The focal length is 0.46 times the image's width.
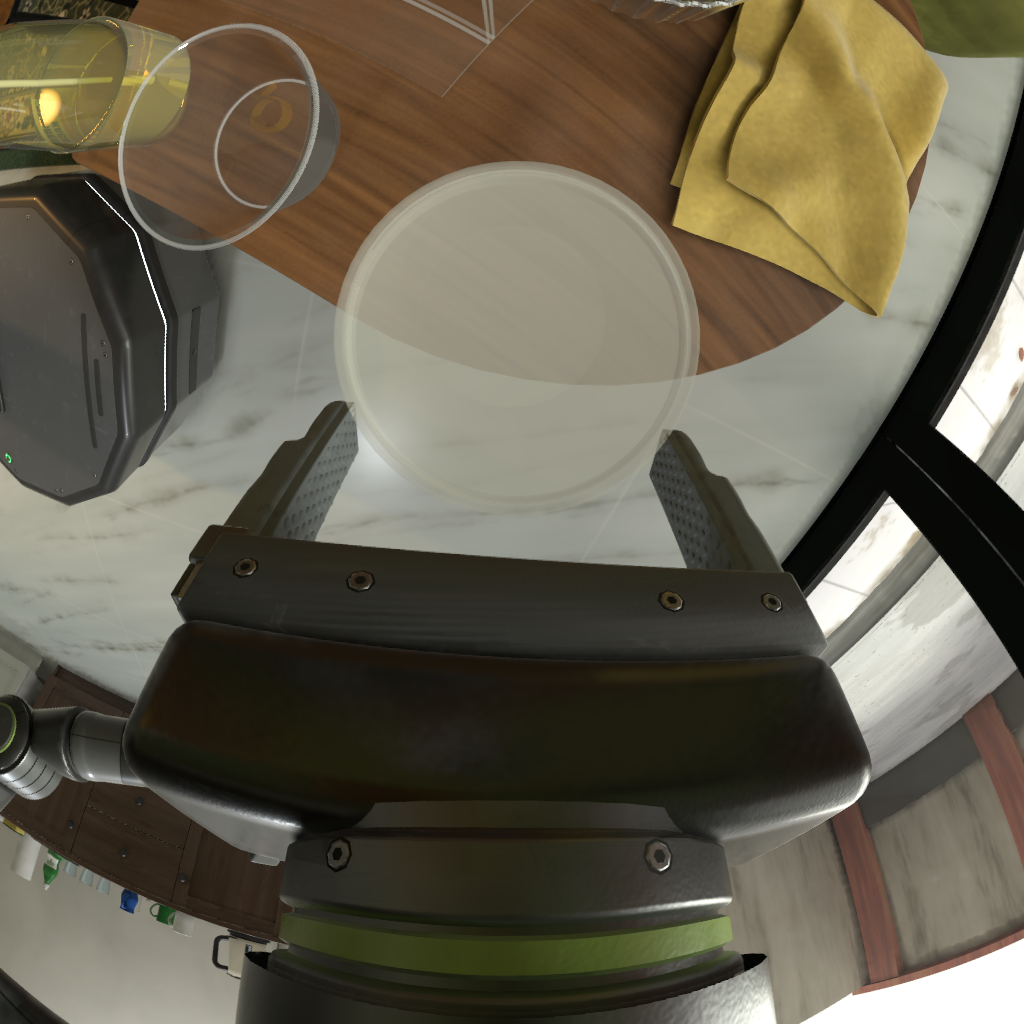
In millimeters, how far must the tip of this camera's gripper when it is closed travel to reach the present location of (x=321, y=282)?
144

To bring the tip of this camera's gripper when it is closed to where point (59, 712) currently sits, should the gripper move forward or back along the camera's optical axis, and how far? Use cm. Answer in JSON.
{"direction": "forward", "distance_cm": 11.6}

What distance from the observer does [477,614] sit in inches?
2.70

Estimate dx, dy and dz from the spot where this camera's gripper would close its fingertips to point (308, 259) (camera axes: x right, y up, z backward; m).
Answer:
(-0.104, 0.104, -0.042)

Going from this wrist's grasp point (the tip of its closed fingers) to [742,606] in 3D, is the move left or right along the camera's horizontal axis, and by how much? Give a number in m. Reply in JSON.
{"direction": "right", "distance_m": 0.041}

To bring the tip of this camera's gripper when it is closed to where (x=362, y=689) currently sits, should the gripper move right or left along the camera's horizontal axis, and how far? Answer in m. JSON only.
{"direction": "left", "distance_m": 0.018}

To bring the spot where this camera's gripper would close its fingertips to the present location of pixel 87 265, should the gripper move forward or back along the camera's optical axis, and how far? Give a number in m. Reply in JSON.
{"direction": "forward", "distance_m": 0.165}

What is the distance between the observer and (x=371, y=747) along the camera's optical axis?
0.161 feet

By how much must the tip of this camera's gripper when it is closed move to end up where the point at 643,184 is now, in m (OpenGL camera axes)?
(0.065, 0.132, -0.022)

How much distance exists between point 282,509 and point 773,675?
106mm

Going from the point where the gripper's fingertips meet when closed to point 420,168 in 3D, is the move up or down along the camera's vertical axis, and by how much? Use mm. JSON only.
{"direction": "up", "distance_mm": 137}

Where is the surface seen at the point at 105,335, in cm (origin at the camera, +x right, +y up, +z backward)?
(-47.7, 20.7, -38.0)

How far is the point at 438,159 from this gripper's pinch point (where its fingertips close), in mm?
145

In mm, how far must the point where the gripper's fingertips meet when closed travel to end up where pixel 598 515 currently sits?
735

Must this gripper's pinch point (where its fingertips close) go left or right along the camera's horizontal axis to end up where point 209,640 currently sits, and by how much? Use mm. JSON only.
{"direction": "left", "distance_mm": 42}

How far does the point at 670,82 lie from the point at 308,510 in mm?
243

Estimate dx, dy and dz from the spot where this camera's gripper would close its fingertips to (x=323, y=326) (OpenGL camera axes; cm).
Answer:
(-28.9, 26.0, -48.7)

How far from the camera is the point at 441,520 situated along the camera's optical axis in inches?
34.70

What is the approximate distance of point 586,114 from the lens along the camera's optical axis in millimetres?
163

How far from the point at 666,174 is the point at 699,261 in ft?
0.160
